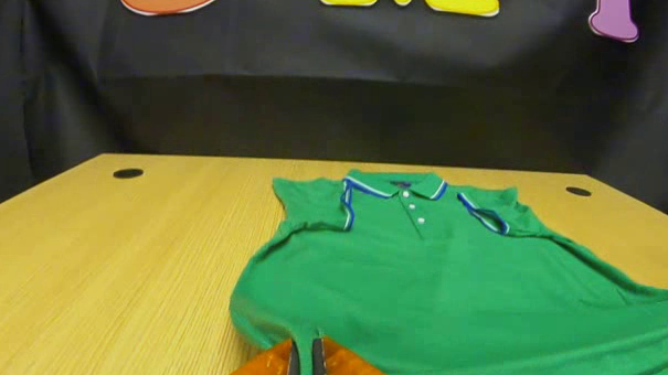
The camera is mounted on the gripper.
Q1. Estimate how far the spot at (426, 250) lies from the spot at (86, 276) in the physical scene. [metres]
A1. approximately 0.325 metres

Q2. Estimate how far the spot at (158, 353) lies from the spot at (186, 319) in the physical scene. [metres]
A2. approximately 0.040 metres

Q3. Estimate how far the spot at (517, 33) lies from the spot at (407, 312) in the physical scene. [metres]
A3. approximately 0.636 metres

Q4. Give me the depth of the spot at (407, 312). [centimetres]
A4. approximately 24.6 centimetres

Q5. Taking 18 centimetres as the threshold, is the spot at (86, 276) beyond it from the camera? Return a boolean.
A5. true

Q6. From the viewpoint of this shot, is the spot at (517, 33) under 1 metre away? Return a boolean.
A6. true

